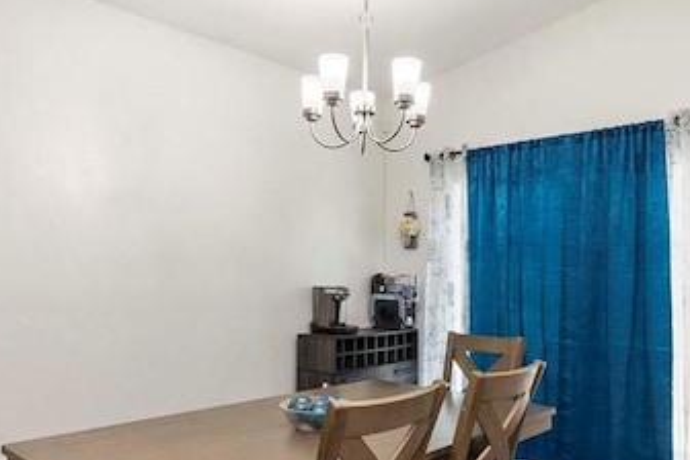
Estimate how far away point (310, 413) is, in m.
2.145
